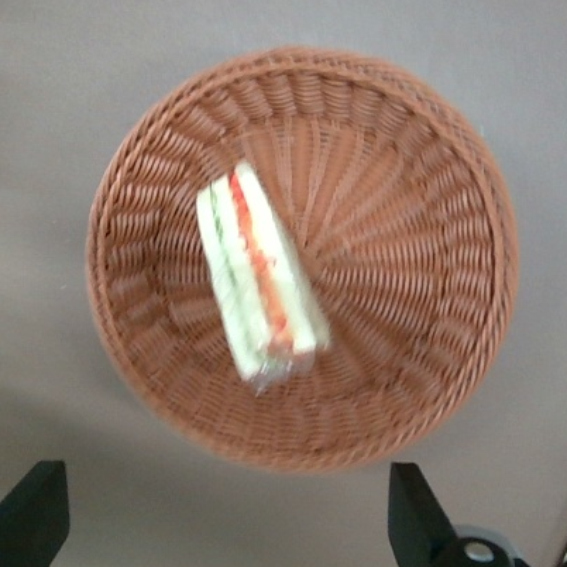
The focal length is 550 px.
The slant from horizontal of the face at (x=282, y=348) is 23°.
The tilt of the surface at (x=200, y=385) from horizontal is 55°.
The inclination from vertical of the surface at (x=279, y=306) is 47°.
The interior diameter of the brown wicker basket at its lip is 273 millimeters.
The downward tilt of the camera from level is 77°.
